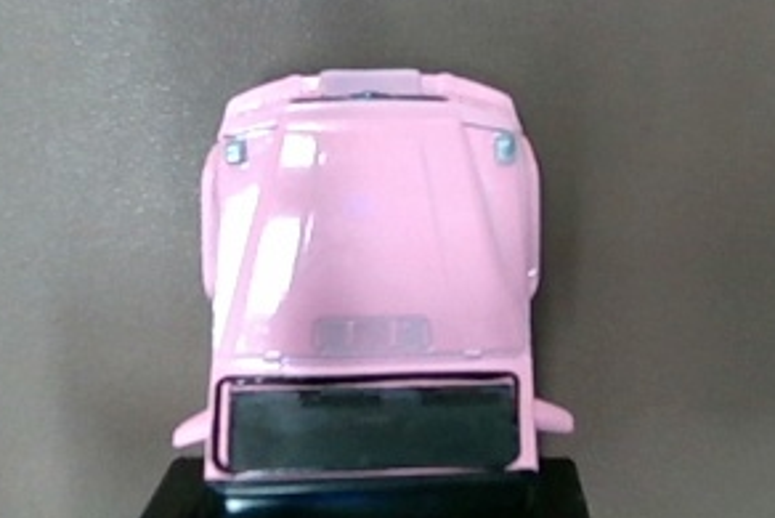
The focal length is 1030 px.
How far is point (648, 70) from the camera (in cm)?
17.9
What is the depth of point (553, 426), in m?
0.174
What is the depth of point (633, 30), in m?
0.178
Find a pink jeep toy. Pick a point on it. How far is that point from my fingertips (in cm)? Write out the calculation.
Where the fingertips would meet: at (371, 509), depth ~ 16.4 cm
Pink jeep toy: at (370, 195), depth ~ 14.7 cm
Ahead = object depth - fingertip depth = 14.7 - 16.4 = -1.7 cm
Right of the fingertips ~ 0.1 cm
Down from the fingertips ~ -5.2 cm
Straight-line distance = sqrt(ahead**2 + right**2 + down**2) = sqrt((-1.7)**2 + 0.1**2 + (-5.2)**2) = 5.5 cm
